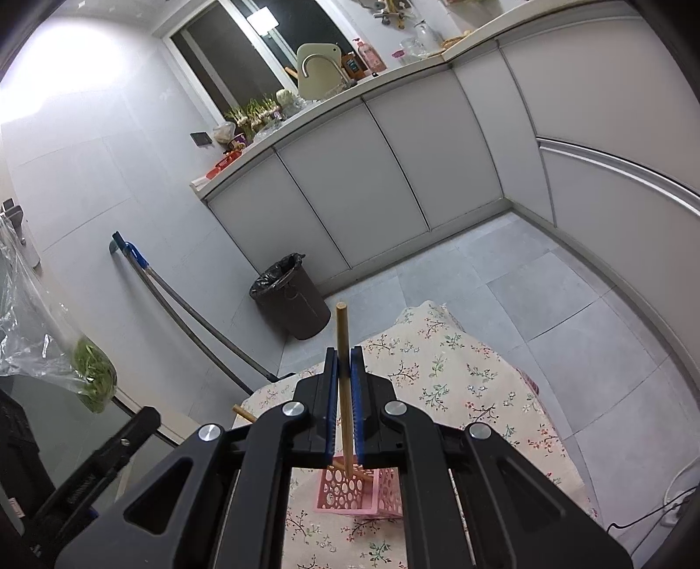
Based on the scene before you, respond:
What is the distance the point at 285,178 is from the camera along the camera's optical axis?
40.01 inches

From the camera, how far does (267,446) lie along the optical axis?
6.1 centimetres

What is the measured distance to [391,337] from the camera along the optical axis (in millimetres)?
496

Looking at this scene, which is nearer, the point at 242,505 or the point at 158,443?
the point at 242,505

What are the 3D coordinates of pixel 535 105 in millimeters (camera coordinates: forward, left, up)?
(463, -517, 500)

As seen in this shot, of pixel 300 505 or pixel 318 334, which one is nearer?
pixel 300 505

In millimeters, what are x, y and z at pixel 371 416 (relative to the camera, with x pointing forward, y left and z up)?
(77, -8, -40)

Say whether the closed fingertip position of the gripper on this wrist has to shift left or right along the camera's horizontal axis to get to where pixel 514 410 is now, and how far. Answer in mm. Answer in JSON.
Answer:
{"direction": "right", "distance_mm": 223}

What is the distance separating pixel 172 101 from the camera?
1006 mm

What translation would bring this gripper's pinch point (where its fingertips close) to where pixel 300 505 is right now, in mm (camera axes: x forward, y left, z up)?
(183, 70, -297)

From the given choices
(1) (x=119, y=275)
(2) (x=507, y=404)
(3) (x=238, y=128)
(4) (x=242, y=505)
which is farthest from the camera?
(3) (x=238, y=128)

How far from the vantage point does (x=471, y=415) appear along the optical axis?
30.9 cm

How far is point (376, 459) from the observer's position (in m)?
0.065

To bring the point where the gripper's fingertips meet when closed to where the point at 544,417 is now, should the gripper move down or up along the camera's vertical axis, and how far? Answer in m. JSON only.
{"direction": "down", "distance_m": 0.126}

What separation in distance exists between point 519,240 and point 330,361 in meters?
1.080

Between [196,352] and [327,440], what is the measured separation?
81.5cm

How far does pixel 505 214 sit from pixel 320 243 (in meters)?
0.888

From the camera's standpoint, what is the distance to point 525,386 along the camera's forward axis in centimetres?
29.6

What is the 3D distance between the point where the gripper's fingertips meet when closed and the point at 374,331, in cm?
86.6

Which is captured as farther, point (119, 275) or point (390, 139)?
point (390, 139)

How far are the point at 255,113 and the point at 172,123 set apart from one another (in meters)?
0.538

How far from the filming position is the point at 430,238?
1166mm

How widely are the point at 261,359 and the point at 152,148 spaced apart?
1.015 metres

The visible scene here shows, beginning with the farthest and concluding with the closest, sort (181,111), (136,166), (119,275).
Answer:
(181,111)
(136,166)
(119,275)

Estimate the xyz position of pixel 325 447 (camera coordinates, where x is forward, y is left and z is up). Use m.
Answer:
(0.067, 0.006, -0.045)

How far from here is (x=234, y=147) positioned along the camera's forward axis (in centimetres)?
137.9

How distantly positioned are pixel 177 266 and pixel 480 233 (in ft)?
3.998
